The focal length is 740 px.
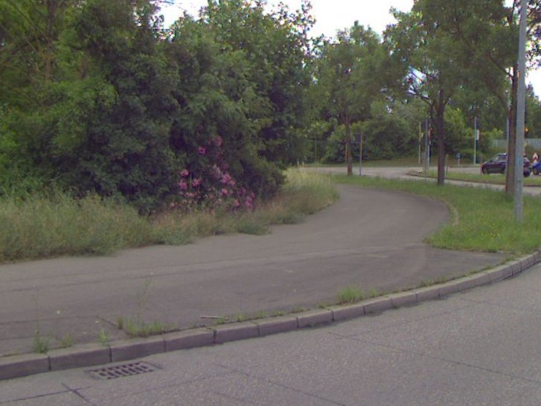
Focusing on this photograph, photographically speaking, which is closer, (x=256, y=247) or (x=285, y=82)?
(x=256, y=247)

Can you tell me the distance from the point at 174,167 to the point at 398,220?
16.3 ft

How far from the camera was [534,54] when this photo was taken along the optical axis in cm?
2573

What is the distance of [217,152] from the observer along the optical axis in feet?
51.4

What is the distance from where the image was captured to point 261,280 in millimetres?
8405

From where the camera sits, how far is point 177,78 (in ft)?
48.0

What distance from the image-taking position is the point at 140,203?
13.9 m

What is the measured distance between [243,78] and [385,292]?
9.83 metres

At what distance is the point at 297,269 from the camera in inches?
362

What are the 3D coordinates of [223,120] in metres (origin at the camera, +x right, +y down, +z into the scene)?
(-1.02, -1.76, 16.17)

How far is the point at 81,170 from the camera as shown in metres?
13.5

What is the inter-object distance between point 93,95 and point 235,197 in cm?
440

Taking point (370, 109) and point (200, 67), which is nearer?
point (200, 67)

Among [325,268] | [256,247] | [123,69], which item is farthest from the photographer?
[123,69]

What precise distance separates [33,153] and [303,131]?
7081 millimetres

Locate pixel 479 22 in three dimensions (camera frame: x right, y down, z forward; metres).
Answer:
(6.28, -5.19, 21.84)

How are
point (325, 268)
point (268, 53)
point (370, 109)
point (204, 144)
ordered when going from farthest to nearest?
1. point (370, 109)
2. point (268, 53)
3. point (204, 144)
4. point (325, 268)

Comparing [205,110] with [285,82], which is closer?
[205,110]

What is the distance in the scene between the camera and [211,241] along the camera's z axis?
37.5 feet

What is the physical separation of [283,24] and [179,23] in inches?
186

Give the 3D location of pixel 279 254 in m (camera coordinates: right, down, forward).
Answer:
(0.12, 0.68, 10.35)

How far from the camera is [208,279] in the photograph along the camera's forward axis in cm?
836

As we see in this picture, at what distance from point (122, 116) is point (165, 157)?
115 cm
